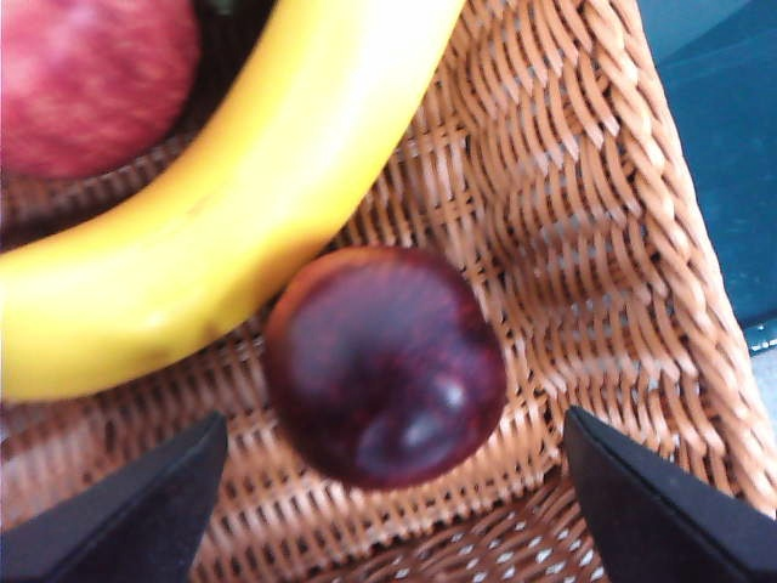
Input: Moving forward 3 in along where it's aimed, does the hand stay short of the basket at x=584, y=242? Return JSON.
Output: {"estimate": false}
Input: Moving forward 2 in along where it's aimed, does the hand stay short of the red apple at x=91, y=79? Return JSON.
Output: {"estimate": false}
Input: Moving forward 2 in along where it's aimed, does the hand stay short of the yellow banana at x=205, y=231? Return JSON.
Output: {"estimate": false}
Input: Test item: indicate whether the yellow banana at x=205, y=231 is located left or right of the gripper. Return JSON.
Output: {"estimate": "left"}
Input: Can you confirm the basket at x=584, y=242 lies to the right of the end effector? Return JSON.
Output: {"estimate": true}
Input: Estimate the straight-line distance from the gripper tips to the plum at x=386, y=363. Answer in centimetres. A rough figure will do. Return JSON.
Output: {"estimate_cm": 2}
